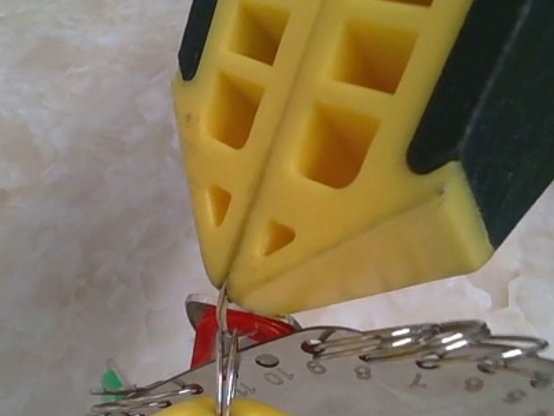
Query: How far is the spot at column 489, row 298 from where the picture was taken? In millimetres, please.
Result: 302
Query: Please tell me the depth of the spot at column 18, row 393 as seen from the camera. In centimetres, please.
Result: 22.7
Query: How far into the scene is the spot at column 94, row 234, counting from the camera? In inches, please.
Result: 11.8
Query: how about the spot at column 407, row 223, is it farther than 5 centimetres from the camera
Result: Yes
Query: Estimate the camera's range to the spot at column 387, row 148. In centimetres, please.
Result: 6.8
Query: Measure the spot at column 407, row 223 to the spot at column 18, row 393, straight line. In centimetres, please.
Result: 22.1
